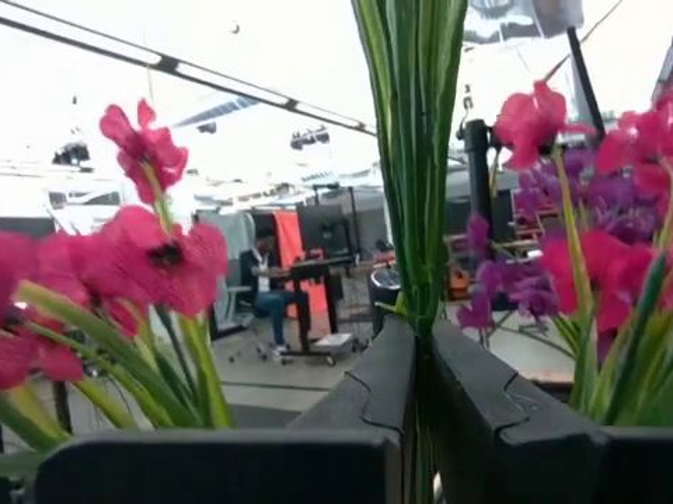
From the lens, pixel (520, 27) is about 11.8 feet away.
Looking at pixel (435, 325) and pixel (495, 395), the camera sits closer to pixel (495, 395).
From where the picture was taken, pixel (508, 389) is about 0.2 feet away.
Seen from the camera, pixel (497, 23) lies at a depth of 11.9 feet.
